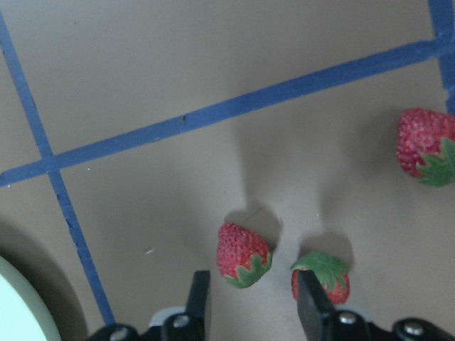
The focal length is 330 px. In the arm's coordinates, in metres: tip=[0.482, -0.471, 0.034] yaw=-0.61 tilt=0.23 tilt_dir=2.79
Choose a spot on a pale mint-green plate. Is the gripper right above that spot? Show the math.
Pale mint-green plate: pixel (21, 322)
Going straight down, the gripper lands at: (257, 277)
Offset right in the picture ≈ -0.178 m
Offset up in the picture ≈ -0.063 m
Picture right, in the arm's axes = (cos(yaw), sin(yaw)) = (cos(-0.61), sin(-0.61)) = (0.820, -0.573)
Picture up, in the arm's axes = (-sin(yaw), cos(yaw)) = (0.573, 0.820)
Move = offset right × picture right + offset up × picture up = -0.178 × (0.820, -0.573) + (-0.063) × (0.573, 0.820) = (-0.182, 0.050) m
Goal = tip + move = (0.482, -0.471) + (-0.182, 0.050) = (0.300, -0.421) m
Length of the move = √((-0.182)² + 0.050²) = 0.189 m
Lined up (within 0.02 m)? 0.189 ≥ 0.02, so no
